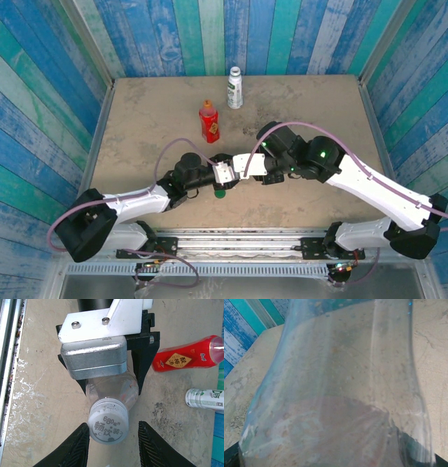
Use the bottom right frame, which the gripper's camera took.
* **line length the spot at x=224, y=465 to the spot at x=447, y=456 (centimeters):** 22
* **depth at the spot at x=405, y=329 (centimeters):** 37
* **front-most of the spot at x=224, y=465, the spot at x=447, y=456:** spot at x=224, y=465
* **distance camera to the spot at x=438, y=368 (centimeters):** 28
* **the spot at x=433, y=325 distance to camera (centimeters):** 35
* **3D dist the spot at x=438, y=368 to the spot at x=433, y=325 (centimeters):** 12
* **the spot at x=431, y=357 camera range (centimeters):** 30
* **d(the spot at x=405, y=329, the spot at x=431, y=357) (centimeters):** 10
